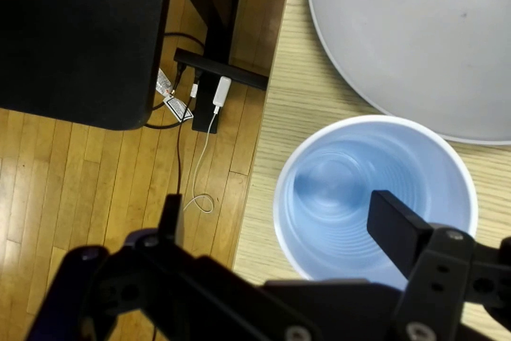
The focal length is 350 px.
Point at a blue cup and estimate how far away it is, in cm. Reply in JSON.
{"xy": [375, 152], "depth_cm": 22.1}
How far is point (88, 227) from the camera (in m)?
1.121
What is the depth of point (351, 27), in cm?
26.4
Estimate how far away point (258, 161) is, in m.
0.289
